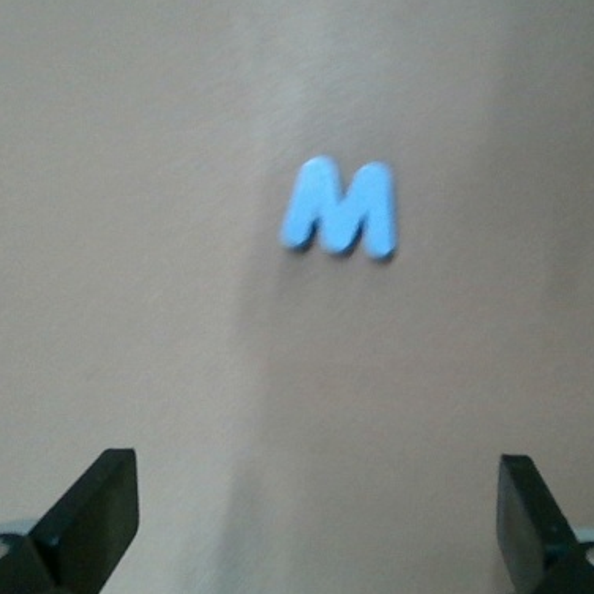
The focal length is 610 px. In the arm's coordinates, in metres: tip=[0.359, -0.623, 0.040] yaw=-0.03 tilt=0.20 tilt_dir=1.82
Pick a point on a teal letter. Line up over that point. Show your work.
Teal letter: at (318, 207)
Going straight down, the gripper lands at: (335, 449)
Offset right in the picture ≈ -0.004 m
Offset up in the picture ≈ 0.083 m
Picture right, in the arm's axes = (cos(yaw), sin(yaw)) = (cos(-0.03), sin(-0.03)) = (1.000, -0.030)
Picture up, in the arm's axes = (-sin(yaw), cos(yaw)) = (0.030, 1.000)
Move = offset right × picture right + offset up × picture up = -0.004 × (1.000, -0.030) + 0.083 × (0.030, 1.000) = (-0.002, 0.083) m
New position = tip + move = (0.359, -0.623) + (-0.002, 0.083) = (0.357, -0.540) m
Distance to move = √((-0.002)² + 0.083²) = 0.083 m
Lined up already (within 0.02 m)? 0.083 ≥ 0.02, so no
